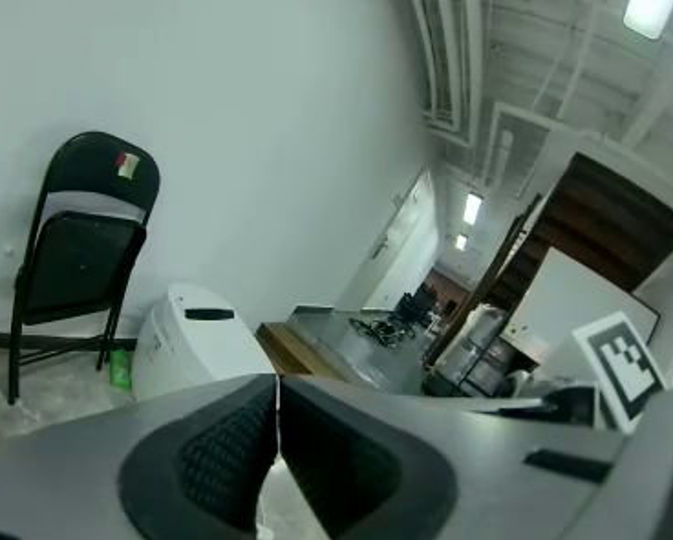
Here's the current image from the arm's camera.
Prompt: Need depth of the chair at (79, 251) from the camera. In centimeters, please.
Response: ~65.3cm

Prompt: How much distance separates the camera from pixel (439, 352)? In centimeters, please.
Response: ~379.2cm

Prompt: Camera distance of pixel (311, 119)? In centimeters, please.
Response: ~138.5cm

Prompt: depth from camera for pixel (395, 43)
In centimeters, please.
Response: ~158.5cm

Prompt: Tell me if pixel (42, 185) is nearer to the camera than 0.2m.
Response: no

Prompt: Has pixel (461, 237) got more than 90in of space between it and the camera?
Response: yes

